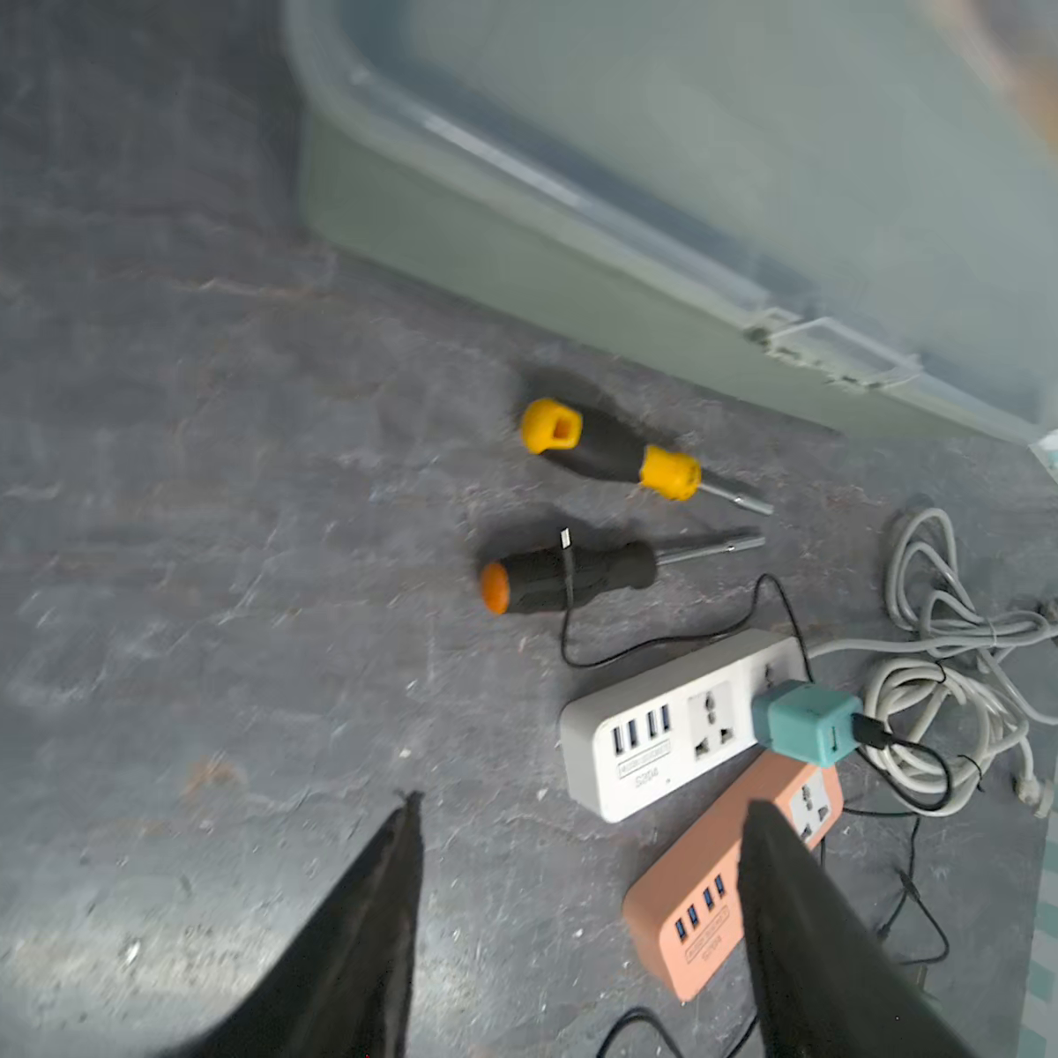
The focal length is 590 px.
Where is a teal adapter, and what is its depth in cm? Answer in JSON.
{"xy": [805, 714], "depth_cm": 31.2}
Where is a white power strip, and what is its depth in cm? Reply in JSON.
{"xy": [664, 725], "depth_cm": 30.4}
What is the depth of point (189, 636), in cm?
21.9
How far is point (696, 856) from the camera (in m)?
0.333
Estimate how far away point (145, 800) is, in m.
0.212
